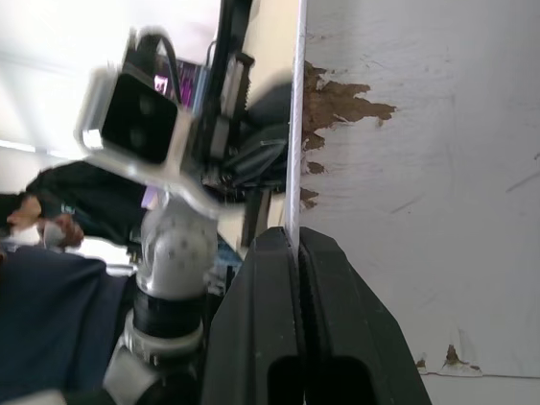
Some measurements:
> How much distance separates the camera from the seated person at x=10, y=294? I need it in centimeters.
89.1 cm
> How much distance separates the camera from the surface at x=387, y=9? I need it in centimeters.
12.9 cm
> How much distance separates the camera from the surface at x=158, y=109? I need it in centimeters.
18.6 cm
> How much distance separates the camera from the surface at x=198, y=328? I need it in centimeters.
30.6 cm
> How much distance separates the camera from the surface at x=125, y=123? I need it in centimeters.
17.6 cm
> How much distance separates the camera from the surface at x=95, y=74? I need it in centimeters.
17.4 cm
